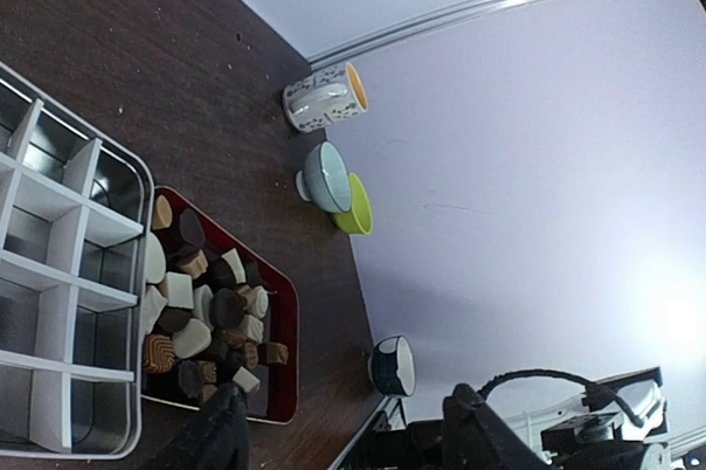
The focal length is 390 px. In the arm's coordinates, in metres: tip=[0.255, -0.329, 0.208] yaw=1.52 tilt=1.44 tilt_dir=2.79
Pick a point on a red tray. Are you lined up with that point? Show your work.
Red tray: pixel (274, 405)
Going straight down, the gripper lands at: (53, 403)
Offset right in the image ~ 0.252 m
Offset up in the image ~ 0.092 m
Image right, in the arm's axes = (cos(yaw), sin(yaw)) = (cos(1.52), sin(1.52)) = (0.051, 0.999)
Image up, in the arm's axes = (-sin(yaw), cos(yaw)) = (-0.999, 0.051)
Move = offset right * image right + offset up * image up = 0.252 * (0.051, 0.999) + 0.092 * (-0.999, 0.051) = (-0.079, 0.256) m
New position = tip + move = (0.255, -0.329) + (-0.079, 0.256) = (0.176, -0.073) m
Distance to move = sqrt((-0.079)**2 + 0.256**2) = 0.268 m
Lined up (within 0.02 m)? 0.268 >= 0.02, so no
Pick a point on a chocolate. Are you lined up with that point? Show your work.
Chocolate: pixel (159, 358)
Going straight down, the gripper lands at: (53, 403)
Offset right in the image ~ 0.078 m
Offset up in the image ~ 0.067 m
Image right, in the arm's axes = (cos(yaw), sin(yaw)) = (cos(1.52), sin(1.52)) = (0.051, 0.999)
Image up, in the arm's axes = (-sin(yaw), cos(yaw)) = (-0.999, 0.051)
Move = offset right * image right + offset up * image up = 0.078 * (0.051, 0.999) + 0.067 * (-0.999, 0.051) = (-0.063, 0.081) m
New position = tip + move = (0.255, -0.329) + (-0.063, 0.081) = (0.192, -0.248) m
Distance to move = sqrt((-0.063)**2 + 0.081**2) = 0.103 m
Lined up (within 0.02 m)? 0.103 >= 0.02, so no
